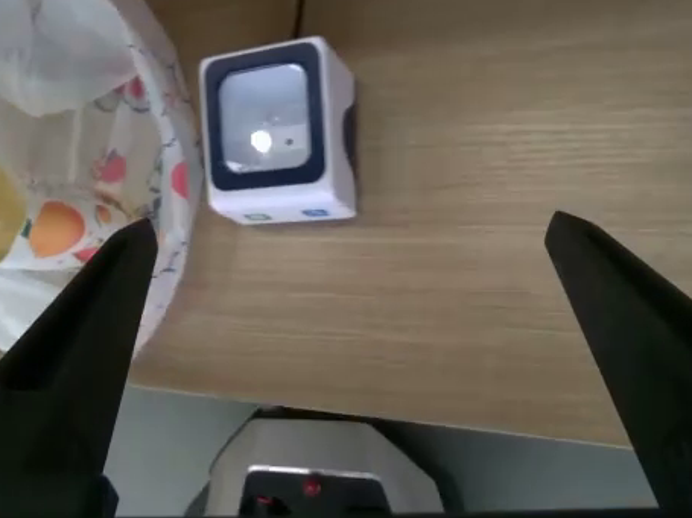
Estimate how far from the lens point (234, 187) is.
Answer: About 320 mm
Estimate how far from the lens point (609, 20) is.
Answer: About 318 mm
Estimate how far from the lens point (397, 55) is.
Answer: About 356 mm
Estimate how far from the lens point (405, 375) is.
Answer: About 332 mm
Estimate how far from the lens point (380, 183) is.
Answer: About 351 mm
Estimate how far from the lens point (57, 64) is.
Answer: About 423 mm
